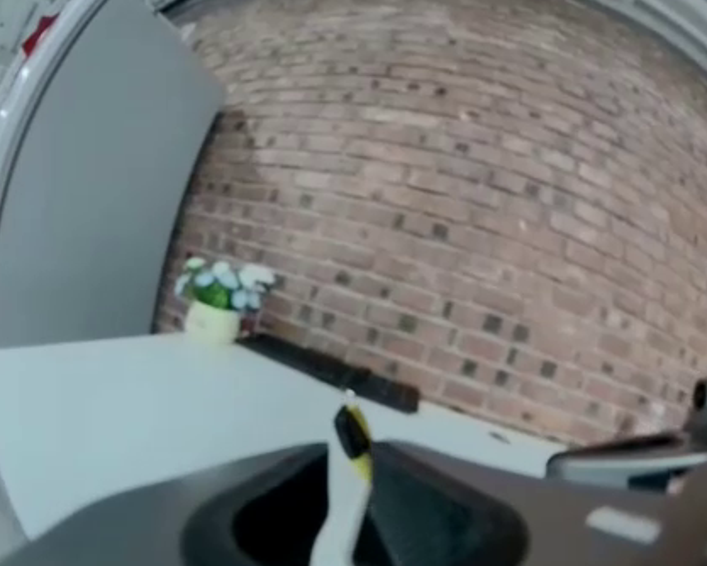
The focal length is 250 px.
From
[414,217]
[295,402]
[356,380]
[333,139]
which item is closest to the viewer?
[295,402]

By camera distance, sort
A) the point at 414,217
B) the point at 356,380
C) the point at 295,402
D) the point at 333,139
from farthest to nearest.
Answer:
the point at 333,139 > the point at 414,217 > the point at 356,380 > the point at 295,402

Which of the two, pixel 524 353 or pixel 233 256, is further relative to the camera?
pixel 233 256

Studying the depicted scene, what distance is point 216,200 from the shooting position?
0.740 metres

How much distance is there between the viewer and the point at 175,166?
2.086 ft

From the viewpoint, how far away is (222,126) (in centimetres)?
77.4

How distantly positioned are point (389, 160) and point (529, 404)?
0.696 metres

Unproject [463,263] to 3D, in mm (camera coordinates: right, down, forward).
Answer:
(254, -49, 569)

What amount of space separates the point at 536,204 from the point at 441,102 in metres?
0.366

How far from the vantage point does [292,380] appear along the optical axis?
0.445 metres

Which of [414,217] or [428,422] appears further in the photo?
[414,217]

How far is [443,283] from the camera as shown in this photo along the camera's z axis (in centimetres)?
57.4

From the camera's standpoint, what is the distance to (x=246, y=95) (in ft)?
2.522

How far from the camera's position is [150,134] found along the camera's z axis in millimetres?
524

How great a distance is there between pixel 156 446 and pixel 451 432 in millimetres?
459

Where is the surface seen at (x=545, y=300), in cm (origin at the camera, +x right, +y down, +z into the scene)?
(44.7, 3.1, 51.9)

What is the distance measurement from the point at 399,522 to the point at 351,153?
0.731 metres

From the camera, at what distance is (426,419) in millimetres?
440

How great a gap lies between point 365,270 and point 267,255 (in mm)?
275

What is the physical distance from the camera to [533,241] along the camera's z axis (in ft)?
1.764

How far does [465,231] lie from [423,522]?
604mm

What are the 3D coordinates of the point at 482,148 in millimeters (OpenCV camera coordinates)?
(323, -347, 583)

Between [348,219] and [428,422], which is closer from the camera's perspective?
[428,422]
